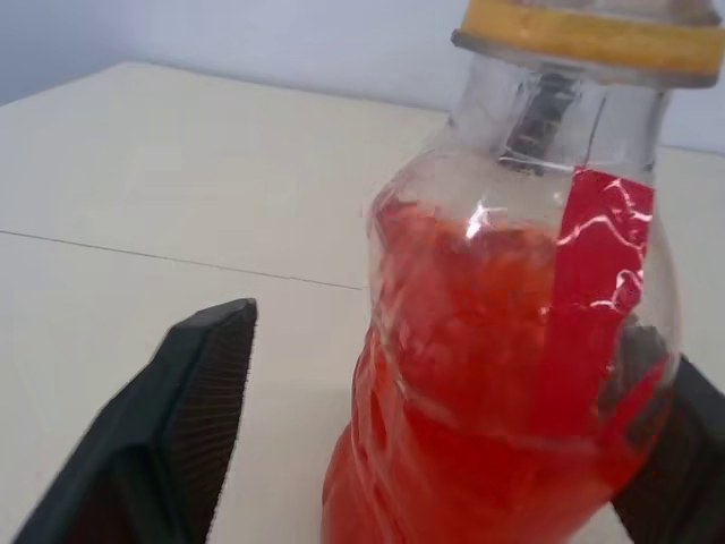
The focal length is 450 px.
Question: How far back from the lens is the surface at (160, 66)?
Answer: 23.0 in

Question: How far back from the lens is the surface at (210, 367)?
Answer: 2.8 in

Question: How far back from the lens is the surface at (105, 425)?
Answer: 2.4 in

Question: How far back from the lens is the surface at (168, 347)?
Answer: 2.8 in

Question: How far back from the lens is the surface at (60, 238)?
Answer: 10.2 in

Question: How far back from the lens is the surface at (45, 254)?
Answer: 9.7 in

